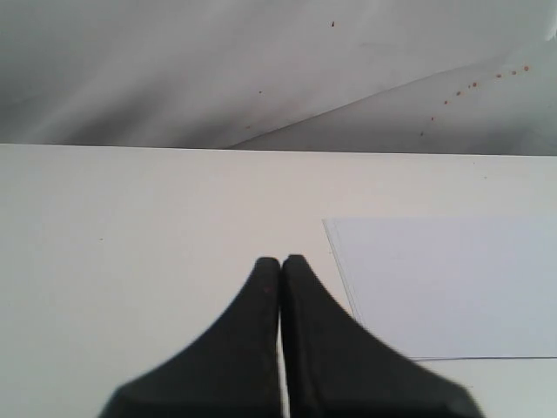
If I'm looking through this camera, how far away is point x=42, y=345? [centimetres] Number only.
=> 35.4
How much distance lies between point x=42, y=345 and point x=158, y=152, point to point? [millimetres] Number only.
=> 385
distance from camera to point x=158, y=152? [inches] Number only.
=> 27.2
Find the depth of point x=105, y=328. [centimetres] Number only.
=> 37.1
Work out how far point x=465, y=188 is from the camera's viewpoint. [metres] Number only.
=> 0.625
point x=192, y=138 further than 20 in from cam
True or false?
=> True.
